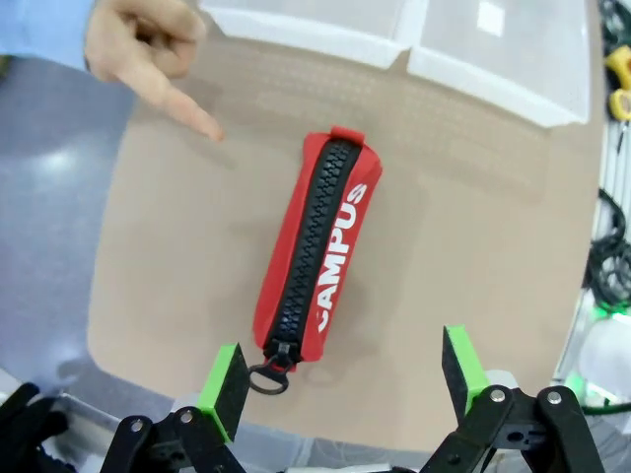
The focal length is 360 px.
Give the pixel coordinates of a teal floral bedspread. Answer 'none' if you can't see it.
none

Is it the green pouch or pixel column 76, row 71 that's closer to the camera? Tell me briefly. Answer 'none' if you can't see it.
none

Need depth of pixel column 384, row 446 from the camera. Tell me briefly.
About 15.1 inches from the camera.

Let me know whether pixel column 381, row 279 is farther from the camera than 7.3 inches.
Yes

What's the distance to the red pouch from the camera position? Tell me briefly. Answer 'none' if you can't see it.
Roughly 10.7 inches.

